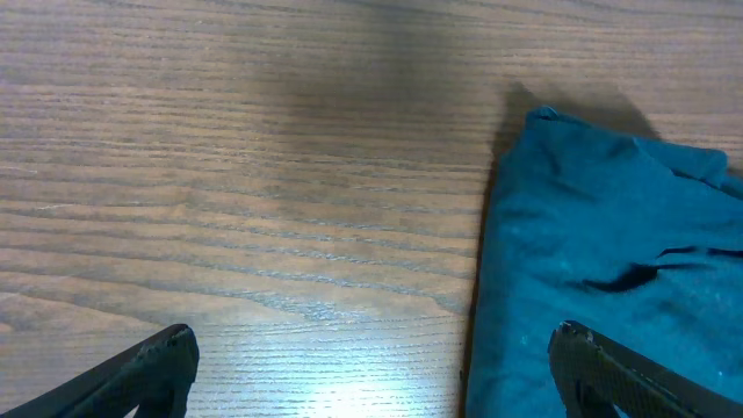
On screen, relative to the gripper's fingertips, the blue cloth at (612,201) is higher.
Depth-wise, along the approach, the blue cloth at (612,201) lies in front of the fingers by 10.1 cm.
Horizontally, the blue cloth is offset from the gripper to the right.
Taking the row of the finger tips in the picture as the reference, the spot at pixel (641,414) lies below it.
